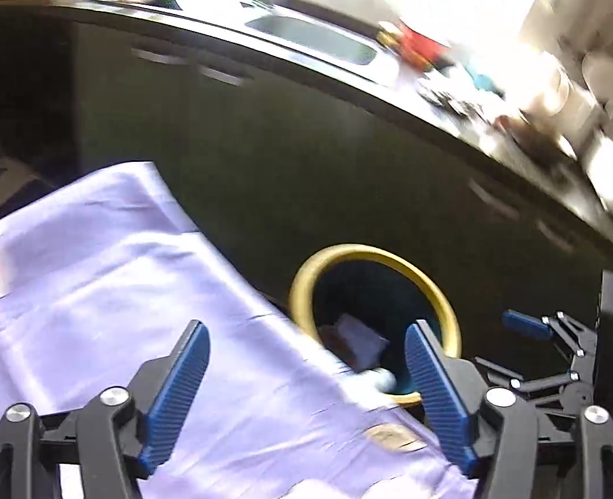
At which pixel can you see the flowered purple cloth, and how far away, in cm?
(109,265), 30.4 cm

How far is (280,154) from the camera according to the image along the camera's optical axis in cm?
74.3

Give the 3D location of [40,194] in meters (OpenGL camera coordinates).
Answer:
(-1.047, 0.207, -1.095)

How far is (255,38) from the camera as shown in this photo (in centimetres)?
64.2

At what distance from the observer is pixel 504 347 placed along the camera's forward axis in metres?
0.938

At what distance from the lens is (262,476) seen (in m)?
0.231

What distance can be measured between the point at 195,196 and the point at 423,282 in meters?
0.648

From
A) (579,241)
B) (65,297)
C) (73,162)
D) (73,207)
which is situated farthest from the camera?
(73,162)

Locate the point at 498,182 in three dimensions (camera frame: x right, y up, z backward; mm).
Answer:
(385, 132, -626)

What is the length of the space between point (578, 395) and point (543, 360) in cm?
94.9

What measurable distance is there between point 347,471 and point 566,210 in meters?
0.681

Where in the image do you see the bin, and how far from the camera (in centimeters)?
(311, 275), 43.5 centimeters

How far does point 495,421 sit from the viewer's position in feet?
0.235

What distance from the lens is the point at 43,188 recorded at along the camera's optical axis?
111.7 cm

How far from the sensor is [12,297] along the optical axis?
0.239m

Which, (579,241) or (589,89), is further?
(589,89)

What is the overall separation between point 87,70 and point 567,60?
142.6 centimetres

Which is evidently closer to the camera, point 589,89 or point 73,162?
point 589,89

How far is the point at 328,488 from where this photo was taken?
0.779 feet
